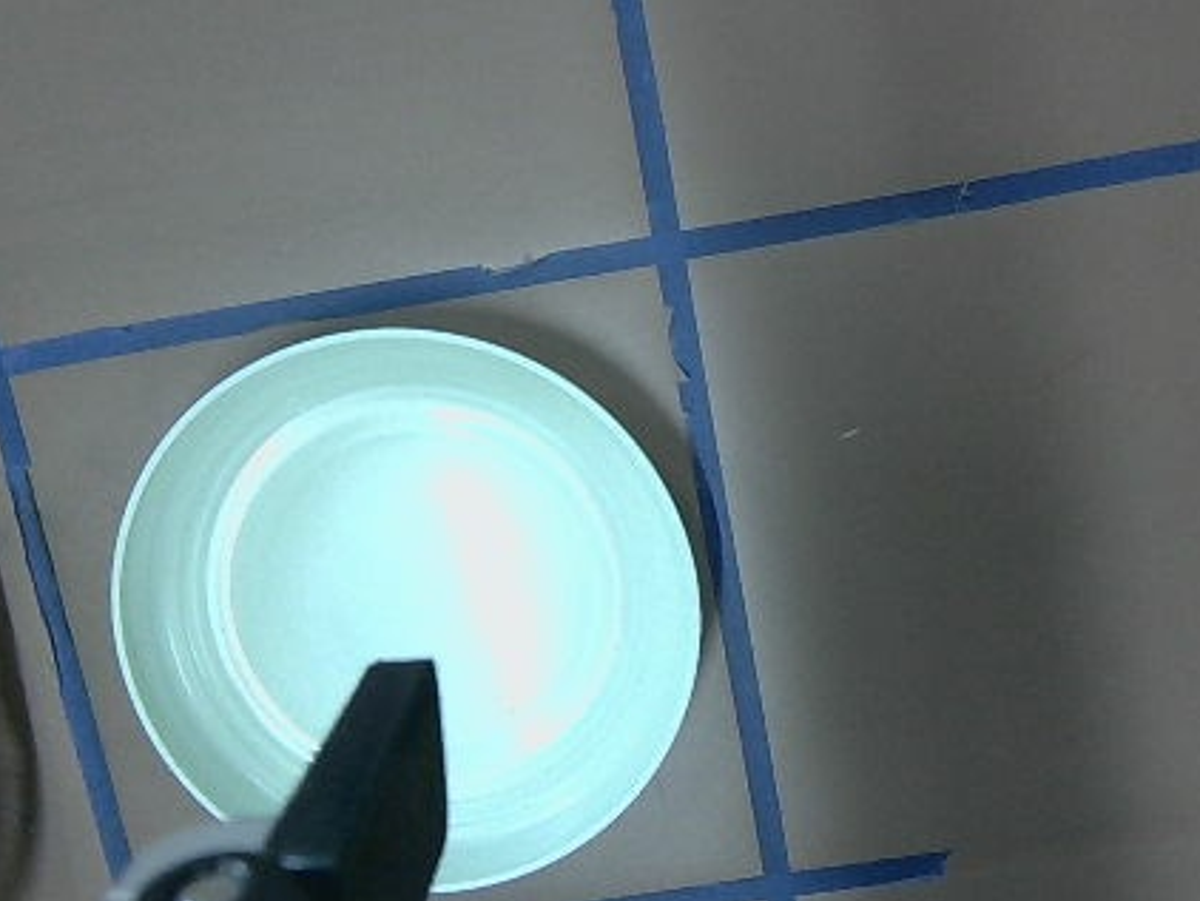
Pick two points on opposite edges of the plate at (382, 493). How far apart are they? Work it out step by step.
True span ≈ 19.8 cm
Edges: (128, 505), (689, 692)
Apparent span = √((689 - 128)² + (692 - 505)²) = 591 px
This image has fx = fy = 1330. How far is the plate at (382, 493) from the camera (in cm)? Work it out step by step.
Depth = focal length · true span / apparent span = 1330 · 19.8 / 591 = 44.6 cm
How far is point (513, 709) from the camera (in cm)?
47.1
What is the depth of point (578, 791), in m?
0.46
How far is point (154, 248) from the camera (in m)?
0.45
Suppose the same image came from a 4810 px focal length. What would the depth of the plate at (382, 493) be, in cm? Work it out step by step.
Depth = focal length · true span / apparent span = 4810 · 19.8 / 591 = 161.1 cm
